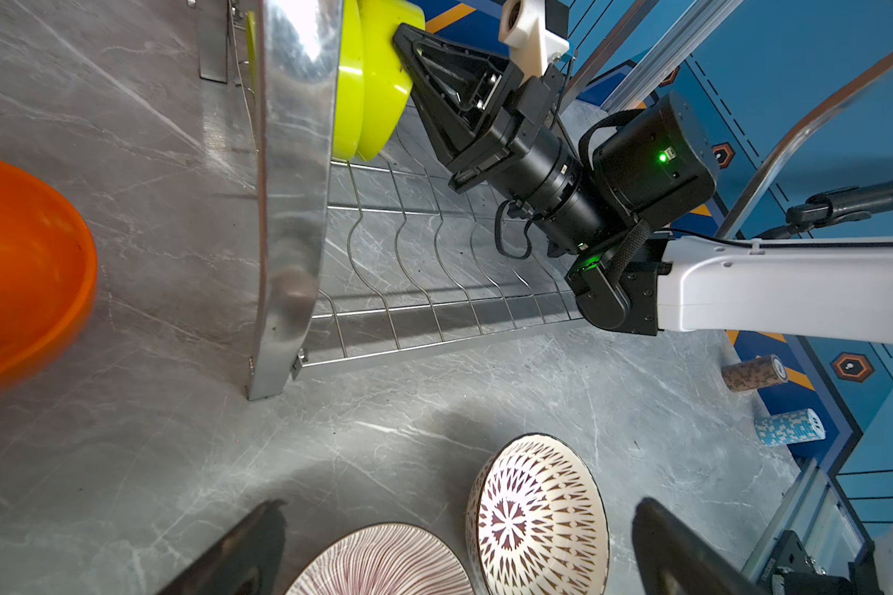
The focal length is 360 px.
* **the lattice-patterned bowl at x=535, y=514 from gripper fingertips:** 8.8 in.
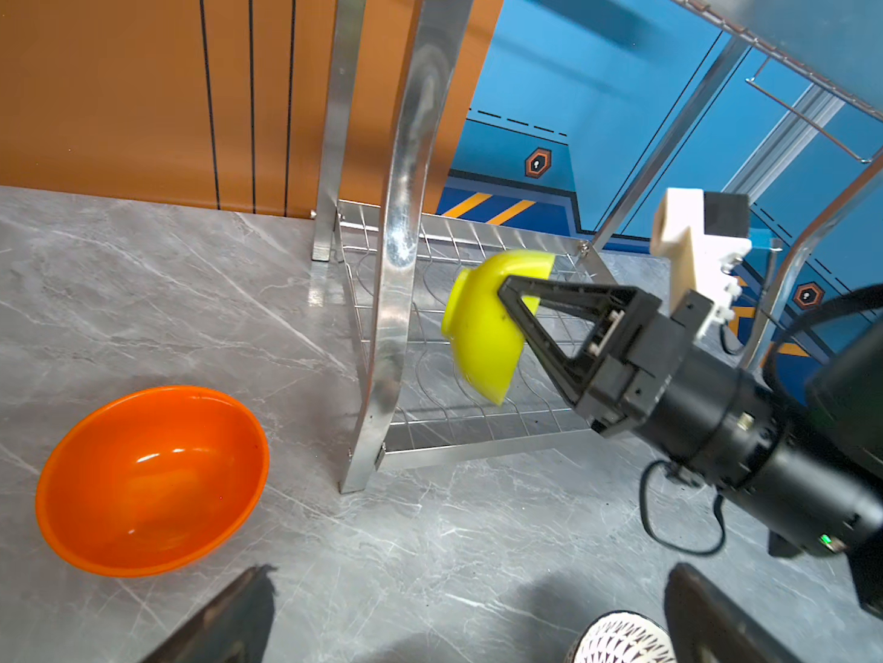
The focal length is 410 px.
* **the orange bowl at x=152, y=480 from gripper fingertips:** 10.5 in.
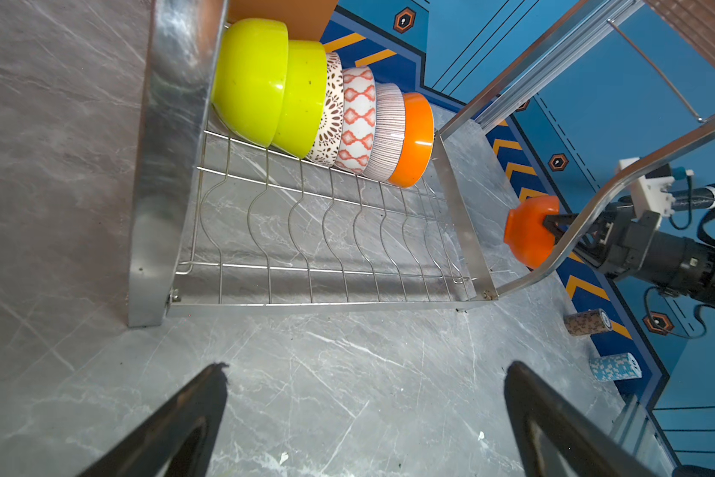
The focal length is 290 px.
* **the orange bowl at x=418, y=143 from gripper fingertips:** 10.9 in.
